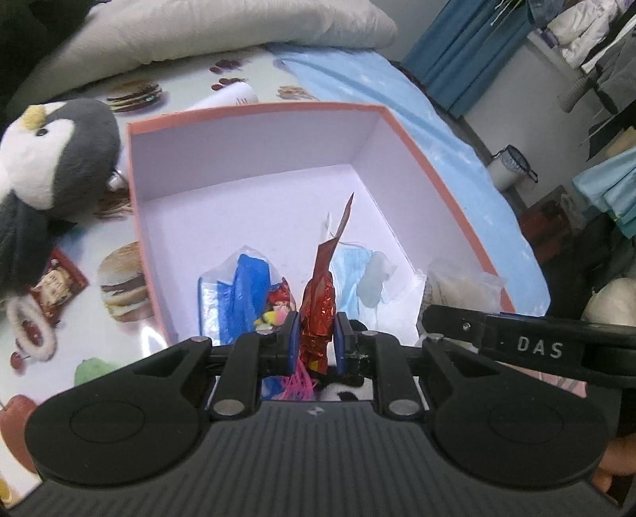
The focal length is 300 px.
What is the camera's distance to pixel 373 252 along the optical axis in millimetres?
359

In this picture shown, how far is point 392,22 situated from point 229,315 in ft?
3.05

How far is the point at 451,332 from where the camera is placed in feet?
0.46

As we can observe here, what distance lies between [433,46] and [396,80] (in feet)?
5.25

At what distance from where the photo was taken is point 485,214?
0.54 m

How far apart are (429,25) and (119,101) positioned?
2.19 meters

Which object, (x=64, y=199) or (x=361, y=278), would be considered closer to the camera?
(x=64, y=199)

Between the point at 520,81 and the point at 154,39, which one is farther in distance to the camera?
the point at 520,81

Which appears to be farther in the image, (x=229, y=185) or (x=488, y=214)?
(x=488, y=214)

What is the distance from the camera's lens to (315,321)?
0.14 m

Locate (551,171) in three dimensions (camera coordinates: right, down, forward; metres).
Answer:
(1.571, -0.525, 1.491)

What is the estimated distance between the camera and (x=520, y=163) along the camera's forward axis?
155.1 cm

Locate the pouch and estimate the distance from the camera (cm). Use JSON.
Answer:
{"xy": [460, 286], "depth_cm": 16.4}

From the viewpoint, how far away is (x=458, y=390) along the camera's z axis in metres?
0.06

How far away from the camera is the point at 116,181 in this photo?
0.27 m

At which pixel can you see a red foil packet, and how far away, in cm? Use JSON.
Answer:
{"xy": [318, 314], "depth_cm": 14.6}

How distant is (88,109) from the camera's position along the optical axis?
0.708 feet

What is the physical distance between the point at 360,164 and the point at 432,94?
192.8 cm

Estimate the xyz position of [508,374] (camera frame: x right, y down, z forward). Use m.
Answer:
(0.052, 0.034, 0.064)
